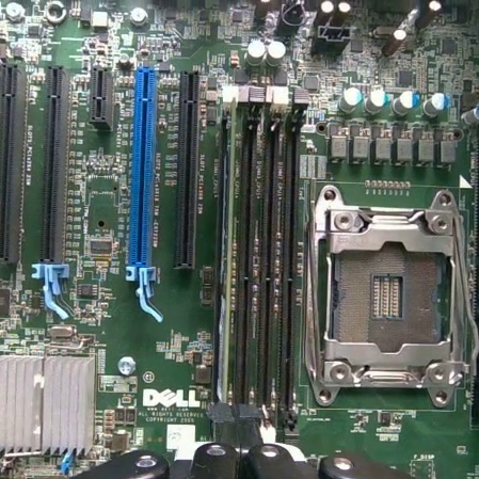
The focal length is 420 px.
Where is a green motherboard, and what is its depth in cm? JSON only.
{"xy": [108, 213], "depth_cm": 19.8}
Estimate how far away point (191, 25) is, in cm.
20.1
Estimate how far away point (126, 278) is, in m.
0.20
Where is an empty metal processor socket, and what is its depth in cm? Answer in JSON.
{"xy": [393, 290], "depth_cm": 19.9}
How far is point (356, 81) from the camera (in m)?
0.20
